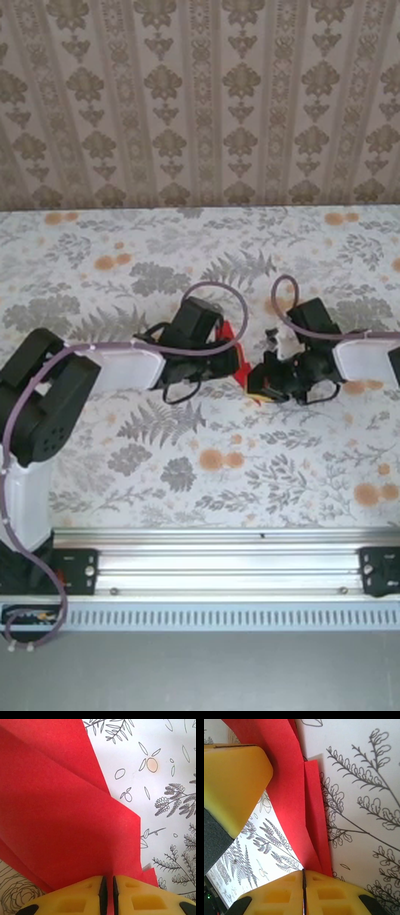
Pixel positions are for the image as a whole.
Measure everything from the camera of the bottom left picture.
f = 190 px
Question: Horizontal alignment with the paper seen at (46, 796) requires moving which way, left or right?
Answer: Left for the paper seen at (46, 796).

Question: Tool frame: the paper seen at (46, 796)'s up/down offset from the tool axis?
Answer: 1.8 in up in the tool frame.

